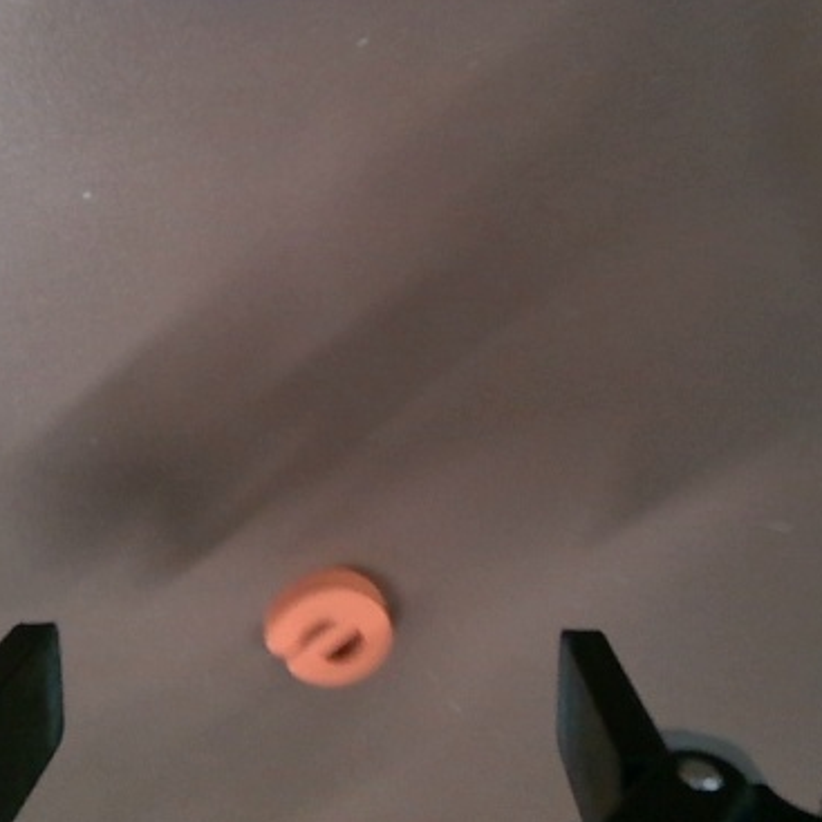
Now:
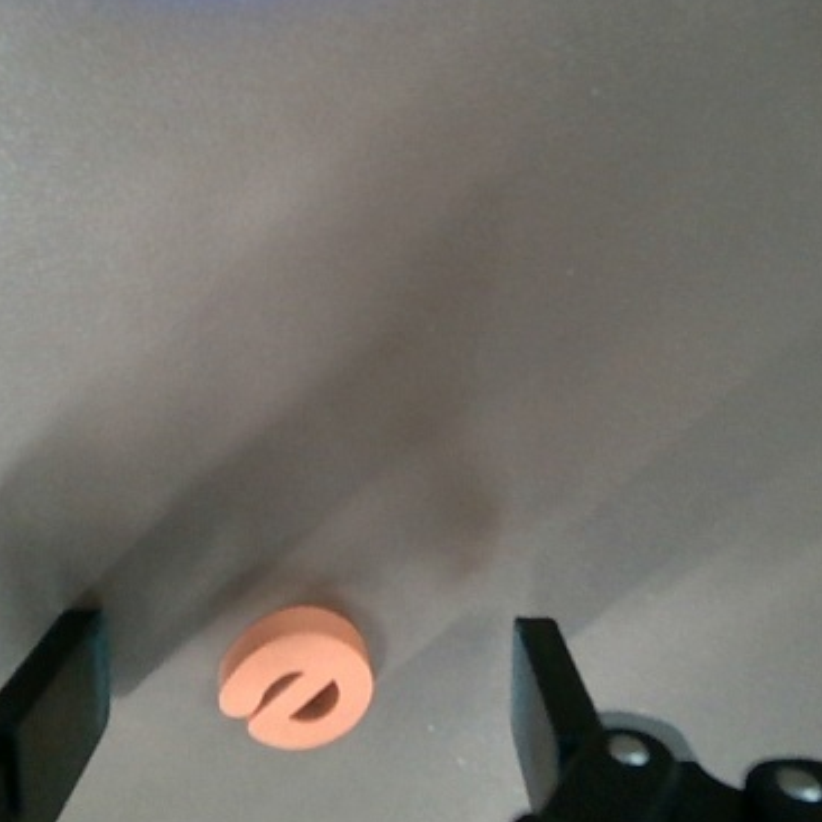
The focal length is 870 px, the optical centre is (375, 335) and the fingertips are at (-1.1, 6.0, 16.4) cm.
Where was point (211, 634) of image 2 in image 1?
[260, 585]
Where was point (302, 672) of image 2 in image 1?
[334, 622]
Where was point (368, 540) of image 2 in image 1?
[392, 515]
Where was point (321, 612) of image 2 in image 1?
[349, 572]
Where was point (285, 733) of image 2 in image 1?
[318, 672]
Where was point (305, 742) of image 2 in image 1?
[335, 680]
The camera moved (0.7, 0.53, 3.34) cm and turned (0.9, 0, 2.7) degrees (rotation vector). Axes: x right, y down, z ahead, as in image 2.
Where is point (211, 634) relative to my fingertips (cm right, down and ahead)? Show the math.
In image 1: (260, 585)
Lens distortion: small
Corrected for the turn = (260, 585) rotated by (-0.9, 0, -2.7) degrees = (272, 605)
Shift in x = 272 - 211 = 61 px
Pixels from centre = 272 - 375 = -103 px
Depth = (focal length * move right - pixels from centre * move ahead) / shift = (870 * 0.7 - (-103) * 3.34) / 61 = (609 - (-344.02)) / 61 = 953.02 / 61 = 15.6 cm
Right of the camera = (x - centre x) * depth / focal length = (211 - 375) * 15.6 / 870 = -2.9 cm
Down from the camera = (y - centre y) * depth / focal length = (634 - 335) * 15.6 / 870 = 5.4 cm
Offset = (right, down, depth) - fingertips = (-2.9, 5.4, 15.6) - (-1.1, 6.0, 16.4) = (-1.8, -0.6, -0.8) cm
Would the fingertips close on that exact spot? yes
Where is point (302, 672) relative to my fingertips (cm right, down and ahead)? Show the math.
In image 1: (334, 622)
Lens distortion: small
Corrected for the turn = (334, 622) rotated by (-0.9, 0, -2.7) degrees = (348, 639)
Shift in x = 348 - 302 = 46 px
Pixels from centre = 348 - 375 = -27 px
Depth = (focal length * move right - pixels from centre * move ahead) / shift = (870 * 0.7 - (-27) * 3.34) / 46 = (609 - (-90.18)) / 46 = 699.18 / 46 = 15.2 cm
Right of the camera = (x - centre x) * depth / focal length = (302 - 375) * 15.2 / 870 = -1.3 cm
Down from the camera = (y - centre y) * depth / focal length = (672 - 335) * 15.2 / 870 = 5.9 cm
Offset = (right, down, depth) - fingertips = (-1.3, 5.9, 15.2) - (-1.1, 6.0, 16.4) = (-0.2, -0.1, -1.2) cm
Would the fingertips close on that exact spot? yes
